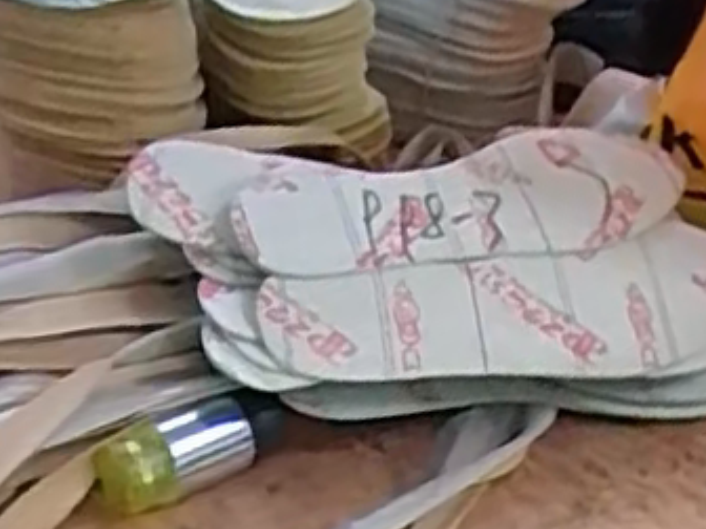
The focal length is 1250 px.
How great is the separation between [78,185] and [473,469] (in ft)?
0.800

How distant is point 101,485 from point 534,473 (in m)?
0.184

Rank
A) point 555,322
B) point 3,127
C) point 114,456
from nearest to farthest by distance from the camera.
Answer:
point 114,456
point 555,322
point 3,127

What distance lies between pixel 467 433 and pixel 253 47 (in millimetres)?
228

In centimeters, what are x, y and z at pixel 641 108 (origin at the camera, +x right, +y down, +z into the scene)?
(15.6, -8.4, 69.2)

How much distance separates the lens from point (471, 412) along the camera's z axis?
0.547m

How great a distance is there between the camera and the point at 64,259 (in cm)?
56.0

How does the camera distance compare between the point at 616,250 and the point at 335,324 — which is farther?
the point at 616,250

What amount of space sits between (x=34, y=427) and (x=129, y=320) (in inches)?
2.76

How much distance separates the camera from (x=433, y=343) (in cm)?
51.7

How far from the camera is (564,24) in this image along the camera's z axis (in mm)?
848

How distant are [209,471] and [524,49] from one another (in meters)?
0.401

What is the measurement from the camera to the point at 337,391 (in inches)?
20.25

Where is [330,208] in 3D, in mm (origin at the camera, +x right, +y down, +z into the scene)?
(-10, -24, 539)

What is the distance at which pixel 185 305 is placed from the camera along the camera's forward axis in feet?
1.812

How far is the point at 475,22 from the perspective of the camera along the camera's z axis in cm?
78.2

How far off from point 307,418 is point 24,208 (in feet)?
0.594

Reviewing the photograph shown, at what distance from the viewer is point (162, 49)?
2.043 ft

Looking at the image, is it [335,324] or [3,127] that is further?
[3,127]

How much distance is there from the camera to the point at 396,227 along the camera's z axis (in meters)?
0.540

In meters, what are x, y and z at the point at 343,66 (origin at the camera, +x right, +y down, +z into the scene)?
(-0.005, -0.103, 0.661)

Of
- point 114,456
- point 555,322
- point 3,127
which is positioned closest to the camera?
point 114,456
